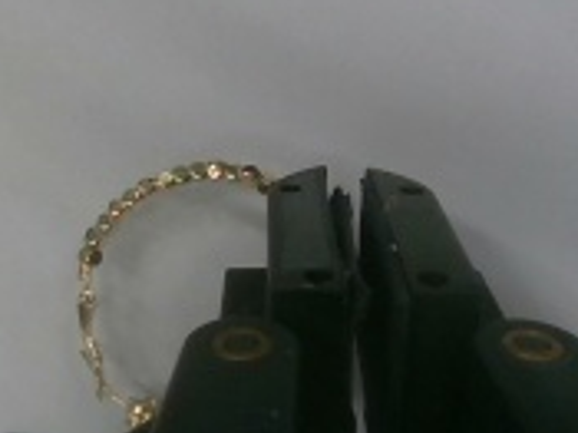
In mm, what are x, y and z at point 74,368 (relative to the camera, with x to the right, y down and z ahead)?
(-35, 25, 116)

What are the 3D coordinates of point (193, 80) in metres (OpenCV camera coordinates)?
(-0.018, -0.026, 0.135)

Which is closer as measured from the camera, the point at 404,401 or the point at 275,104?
the point at 404,401

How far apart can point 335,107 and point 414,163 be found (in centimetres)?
1.8

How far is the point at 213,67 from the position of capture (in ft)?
0.445

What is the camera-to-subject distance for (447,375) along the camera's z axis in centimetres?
7.8

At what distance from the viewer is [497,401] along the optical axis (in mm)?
69

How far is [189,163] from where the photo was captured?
129mm

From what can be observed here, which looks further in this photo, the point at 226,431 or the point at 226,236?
the point at 226,236

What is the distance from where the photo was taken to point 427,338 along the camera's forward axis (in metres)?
0.077

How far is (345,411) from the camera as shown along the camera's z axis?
8.1 cm

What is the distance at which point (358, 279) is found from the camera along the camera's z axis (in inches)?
3.55

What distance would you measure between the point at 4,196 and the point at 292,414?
0.084 m

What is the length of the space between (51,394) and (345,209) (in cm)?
5.7

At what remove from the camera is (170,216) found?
125mm

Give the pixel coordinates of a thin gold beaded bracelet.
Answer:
(113,246)

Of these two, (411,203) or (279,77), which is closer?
(411,203)

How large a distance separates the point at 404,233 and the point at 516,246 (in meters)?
0.044
